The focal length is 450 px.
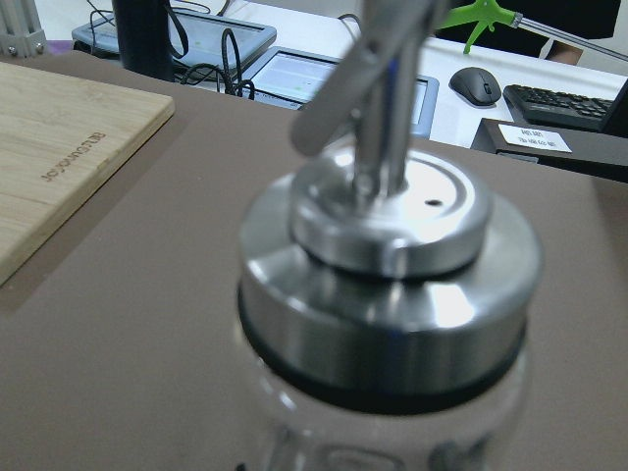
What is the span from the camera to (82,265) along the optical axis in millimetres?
282

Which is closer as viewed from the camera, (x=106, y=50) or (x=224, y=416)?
(x=224, y=416)

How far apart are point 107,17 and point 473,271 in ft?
2.81

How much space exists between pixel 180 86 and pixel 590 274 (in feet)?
1.37

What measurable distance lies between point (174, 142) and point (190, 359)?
22.1 centimetres

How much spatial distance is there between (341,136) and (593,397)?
0.662 ft

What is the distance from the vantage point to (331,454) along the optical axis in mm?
189

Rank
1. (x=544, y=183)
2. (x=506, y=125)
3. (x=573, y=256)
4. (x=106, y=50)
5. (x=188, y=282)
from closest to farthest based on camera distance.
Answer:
(x=188, y=282), (x=573, y=256), (x=544, y=183), (x=506, y=125), (x=106, y=50)

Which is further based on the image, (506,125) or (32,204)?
(506,125)

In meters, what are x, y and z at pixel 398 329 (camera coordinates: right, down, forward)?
(0.028, 0.032, 0.151)

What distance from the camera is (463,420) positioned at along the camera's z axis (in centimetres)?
22.0

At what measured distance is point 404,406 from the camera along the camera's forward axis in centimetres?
16.3

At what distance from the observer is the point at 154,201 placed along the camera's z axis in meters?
0.34

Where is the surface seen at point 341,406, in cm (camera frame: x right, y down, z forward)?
(1.0, 6.2, 16.4)

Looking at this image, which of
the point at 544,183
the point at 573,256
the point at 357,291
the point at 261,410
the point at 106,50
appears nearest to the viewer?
the point at 357,291

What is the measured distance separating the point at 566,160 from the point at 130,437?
533mm

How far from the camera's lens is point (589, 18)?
3.714ft

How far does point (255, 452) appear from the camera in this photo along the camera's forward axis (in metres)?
0.21

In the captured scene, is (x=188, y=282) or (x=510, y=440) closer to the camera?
(x=510, y=440)

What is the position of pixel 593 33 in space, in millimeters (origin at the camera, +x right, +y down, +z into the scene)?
(713, -514, 1159)

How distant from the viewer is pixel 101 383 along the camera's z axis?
22.6 centimetres

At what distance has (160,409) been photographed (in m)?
0.22

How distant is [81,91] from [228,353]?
0.996 feet
